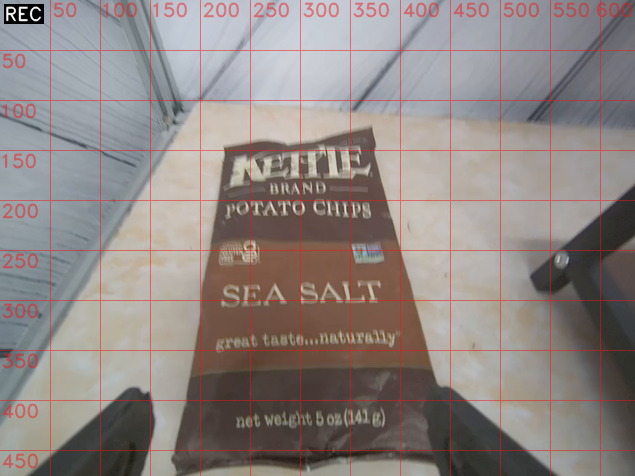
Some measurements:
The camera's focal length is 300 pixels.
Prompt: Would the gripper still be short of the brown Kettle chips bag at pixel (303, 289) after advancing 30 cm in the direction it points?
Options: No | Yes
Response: No

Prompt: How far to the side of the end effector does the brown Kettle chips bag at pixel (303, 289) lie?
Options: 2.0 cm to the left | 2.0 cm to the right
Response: 2.0 cm to the right

